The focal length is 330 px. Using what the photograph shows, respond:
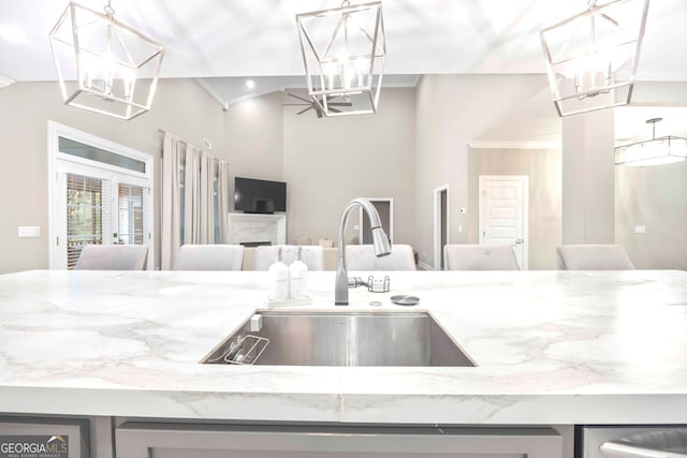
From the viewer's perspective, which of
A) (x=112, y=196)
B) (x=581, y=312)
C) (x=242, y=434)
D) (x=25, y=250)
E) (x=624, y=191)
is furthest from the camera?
(x=624, y=191)

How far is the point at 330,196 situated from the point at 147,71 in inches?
232

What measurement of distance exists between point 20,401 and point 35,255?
345 centimetres

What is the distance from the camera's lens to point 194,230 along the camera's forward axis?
610 cm

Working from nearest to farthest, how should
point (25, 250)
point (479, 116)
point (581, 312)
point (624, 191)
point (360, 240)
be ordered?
point (581, 312), point (25, 250), point (479, 116), point (624, 191), point (360, 240)

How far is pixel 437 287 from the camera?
4.56ft

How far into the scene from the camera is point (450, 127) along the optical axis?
5.91 meters

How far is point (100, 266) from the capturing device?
2127 mm

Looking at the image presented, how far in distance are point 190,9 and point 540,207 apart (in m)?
5.61

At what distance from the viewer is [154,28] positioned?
1916 millimetres

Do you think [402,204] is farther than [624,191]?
Yes

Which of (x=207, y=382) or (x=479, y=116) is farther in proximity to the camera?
(x=479, y=116)

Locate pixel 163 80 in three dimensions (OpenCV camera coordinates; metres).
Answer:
(-2.81, -2.32, 5.11)

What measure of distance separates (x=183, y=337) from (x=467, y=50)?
2311mm

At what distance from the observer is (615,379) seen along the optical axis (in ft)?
1.89

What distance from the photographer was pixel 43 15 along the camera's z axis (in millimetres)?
1818

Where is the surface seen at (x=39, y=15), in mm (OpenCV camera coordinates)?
(-1690, -1186, 1813)

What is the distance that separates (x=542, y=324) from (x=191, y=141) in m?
6.59

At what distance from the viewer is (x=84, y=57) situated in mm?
1171

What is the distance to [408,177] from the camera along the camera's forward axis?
27.6ft

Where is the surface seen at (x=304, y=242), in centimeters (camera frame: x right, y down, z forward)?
(-96, 34, 803)

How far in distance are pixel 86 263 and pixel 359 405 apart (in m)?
2.34

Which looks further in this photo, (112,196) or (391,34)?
(112,196)
